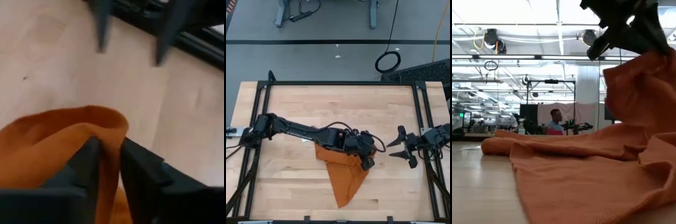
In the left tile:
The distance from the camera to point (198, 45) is 40.7 centimetres.
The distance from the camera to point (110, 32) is 36.4 centimetres.
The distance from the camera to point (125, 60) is 34.9 centimetres.
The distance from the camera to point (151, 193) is 6.5 centimetres.
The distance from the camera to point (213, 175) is 31.6 centimetres.
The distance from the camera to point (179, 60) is 39.5 centimetres.
